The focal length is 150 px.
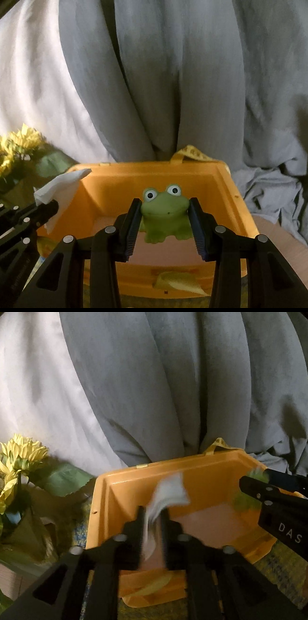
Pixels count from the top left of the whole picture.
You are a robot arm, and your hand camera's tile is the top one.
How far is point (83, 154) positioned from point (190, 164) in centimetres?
25.2

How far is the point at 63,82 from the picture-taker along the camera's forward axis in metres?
0.274

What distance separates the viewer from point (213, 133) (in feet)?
0.721

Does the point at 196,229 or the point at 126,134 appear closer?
the point at 196,229

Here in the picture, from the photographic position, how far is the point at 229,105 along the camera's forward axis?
7.42 inches

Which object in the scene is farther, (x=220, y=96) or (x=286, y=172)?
(x=286, y=172)

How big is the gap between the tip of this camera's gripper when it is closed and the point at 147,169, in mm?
129

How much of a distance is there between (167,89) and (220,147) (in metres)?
0.133

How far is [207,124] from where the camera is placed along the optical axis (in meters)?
0.213

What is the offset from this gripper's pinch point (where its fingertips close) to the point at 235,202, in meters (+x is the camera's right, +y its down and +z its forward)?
(0.090, 0.014, 0.025)

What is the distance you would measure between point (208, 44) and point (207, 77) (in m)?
0.050

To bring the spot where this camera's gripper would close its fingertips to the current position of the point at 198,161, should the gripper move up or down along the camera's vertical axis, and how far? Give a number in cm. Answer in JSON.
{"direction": "up", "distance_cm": 3.2}

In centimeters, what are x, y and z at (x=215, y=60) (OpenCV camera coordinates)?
(8.1, -13.0, 15.7)

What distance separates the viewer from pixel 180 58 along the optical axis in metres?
0.187

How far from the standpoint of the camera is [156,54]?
0.603 ft

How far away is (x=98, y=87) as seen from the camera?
202mm

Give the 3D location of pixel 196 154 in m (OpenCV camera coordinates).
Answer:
(0.070, 0.001, 0.232)

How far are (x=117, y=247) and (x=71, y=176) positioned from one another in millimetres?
102

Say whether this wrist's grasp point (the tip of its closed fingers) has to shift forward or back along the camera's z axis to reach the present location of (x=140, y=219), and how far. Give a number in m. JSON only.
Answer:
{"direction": "back", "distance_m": 0.027}

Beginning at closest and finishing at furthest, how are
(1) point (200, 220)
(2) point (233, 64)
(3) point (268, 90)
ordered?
(1) point (200, 220) → (2) point (233, 64) → (3) point (268, 90)

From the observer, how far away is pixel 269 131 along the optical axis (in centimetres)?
21.5

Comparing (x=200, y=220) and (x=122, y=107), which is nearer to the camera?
(x=200, y=220)

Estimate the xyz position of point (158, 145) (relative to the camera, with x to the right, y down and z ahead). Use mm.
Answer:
(9, -15, 271)

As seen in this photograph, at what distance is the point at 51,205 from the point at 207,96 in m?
0.239

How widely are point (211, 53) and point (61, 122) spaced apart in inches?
12.84

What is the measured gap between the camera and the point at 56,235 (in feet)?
0.542

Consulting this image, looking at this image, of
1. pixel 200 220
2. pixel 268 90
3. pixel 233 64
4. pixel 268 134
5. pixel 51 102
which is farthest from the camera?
pixel 51 102
